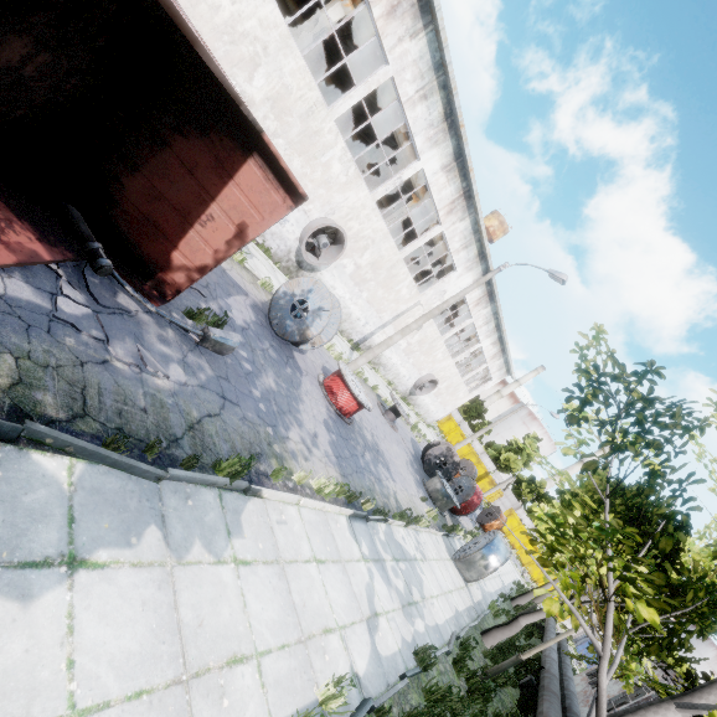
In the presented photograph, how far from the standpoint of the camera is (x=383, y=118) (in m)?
27.3

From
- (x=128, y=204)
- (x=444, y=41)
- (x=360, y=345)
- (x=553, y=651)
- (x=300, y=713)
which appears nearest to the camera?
(x=300, y=713)

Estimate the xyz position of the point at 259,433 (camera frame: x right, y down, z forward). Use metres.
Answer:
(-1.82, 1.41, 7.38)

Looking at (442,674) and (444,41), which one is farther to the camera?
(444,41)

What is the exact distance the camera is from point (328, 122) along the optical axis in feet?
49.0

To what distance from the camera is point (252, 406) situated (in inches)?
306

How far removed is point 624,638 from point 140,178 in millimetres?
8787

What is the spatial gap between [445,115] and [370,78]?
150 inches

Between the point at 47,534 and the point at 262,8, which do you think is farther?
the point at 262,8

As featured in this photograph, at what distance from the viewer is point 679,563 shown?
5.27 m

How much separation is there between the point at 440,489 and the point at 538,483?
4566 cm

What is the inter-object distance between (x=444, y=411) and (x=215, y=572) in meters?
36.9

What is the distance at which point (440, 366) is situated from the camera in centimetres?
3245

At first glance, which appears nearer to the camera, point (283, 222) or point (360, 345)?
point (283, 222)

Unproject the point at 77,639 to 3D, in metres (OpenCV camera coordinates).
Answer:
(-2.07, 2.08, 2.91)

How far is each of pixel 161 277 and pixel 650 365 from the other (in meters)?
6.96

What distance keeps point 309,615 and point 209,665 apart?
6.74 ft

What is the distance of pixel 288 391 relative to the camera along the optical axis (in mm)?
10108

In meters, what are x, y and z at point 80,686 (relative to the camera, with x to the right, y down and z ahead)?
(-1.95, 2.30, 2.76)

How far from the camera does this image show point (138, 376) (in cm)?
531

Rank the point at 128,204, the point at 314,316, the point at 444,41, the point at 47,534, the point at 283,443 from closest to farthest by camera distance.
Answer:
1. the point at 47,534
2. the point at 128,204
3. the point at 283,443
4. the point at 314,316
5. the point at 444,41

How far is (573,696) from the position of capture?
13.3 m

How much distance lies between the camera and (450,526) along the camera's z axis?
17898 mm
